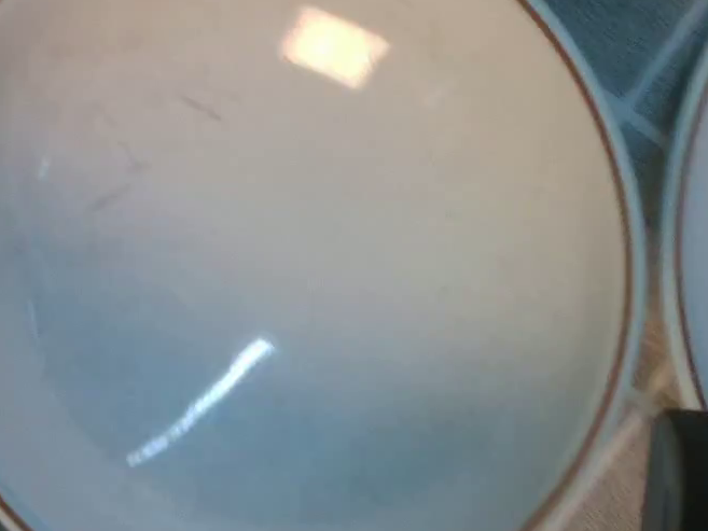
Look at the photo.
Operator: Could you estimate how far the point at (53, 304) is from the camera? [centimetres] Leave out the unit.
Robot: 20.4
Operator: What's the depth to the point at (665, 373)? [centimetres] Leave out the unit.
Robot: 19.7
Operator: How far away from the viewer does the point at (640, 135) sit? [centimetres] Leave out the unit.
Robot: 19.4
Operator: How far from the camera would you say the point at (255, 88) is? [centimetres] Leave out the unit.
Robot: 19.9
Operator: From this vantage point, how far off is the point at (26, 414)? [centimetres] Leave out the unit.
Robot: 20.2
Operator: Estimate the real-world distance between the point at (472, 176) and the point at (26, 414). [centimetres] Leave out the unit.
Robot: 10.1
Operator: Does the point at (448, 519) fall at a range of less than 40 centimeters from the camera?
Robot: yes
